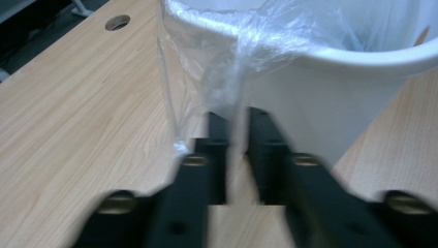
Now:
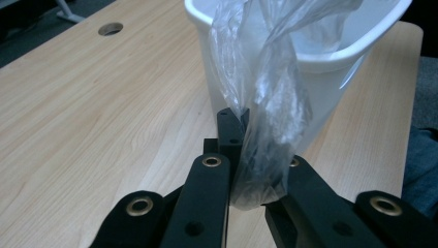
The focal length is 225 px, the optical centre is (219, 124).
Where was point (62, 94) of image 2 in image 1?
[72, 97]
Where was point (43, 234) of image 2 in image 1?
out of view
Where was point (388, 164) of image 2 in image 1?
out of view
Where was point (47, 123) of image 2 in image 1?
[57, 130]
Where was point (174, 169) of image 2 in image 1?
hidden
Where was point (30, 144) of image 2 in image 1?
[42, 153]
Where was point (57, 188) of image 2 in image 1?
[70, 201]
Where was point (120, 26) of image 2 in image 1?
[127, 18]
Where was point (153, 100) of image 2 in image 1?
[164, 99]
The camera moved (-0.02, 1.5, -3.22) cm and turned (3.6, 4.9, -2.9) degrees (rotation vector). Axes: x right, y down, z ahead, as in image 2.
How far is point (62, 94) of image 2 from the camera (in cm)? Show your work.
In image 1: (72, 97)
Lens distortion: small
Without the rotation = (72, 97) rotated by (-3.6, -4.9, 2.9) degrees = (45, 102)
Parallax in x = 45 − 62 = -17 px
Pixels from centre = 45 − 219 = -174 px
Depth = (focal length × move right − pixels from centre × move ahead) ÷ parallax = (225 × (-0.02) − (-174) × (-3.22)) ÷ (-17) = (-4.5 − 560.28) ÷ (-17) = -564.78 ÷ (-17) = 33.2 cm
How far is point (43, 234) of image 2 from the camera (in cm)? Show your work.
In image 1: out of view, so can't triangulate
Estimated depth ≈ 21.8 cm
